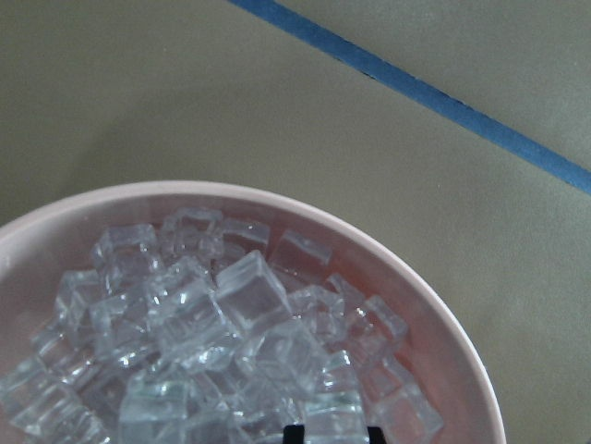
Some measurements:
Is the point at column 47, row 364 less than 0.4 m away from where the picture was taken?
Yes.
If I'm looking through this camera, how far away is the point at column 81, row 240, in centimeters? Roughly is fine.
About 16 cm.
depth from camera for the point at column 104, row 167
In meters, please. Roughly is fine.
About 0.21 m.
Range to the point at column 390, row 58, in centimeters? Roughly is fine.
About 21 cm.
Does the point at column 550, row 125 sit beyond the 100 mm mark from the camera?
Yes.
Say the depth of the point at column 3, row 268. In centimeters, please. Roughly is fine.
About 14 cm.
